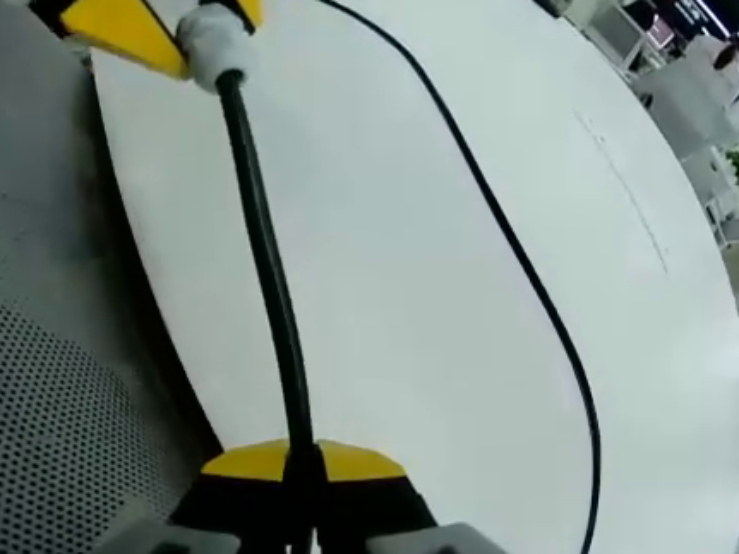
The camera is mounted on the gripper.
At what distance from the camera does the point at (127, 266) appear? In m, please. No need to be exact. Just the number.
0.18
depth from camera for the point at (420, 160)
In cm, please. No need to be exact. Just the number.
27
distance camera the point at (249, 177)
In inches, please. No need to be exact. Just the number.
3
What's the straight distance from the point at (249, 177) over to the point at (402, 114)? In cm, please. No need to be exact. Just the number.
23
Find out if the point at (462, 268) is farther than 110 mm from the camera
yes
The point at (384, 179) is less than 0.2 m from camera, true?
no
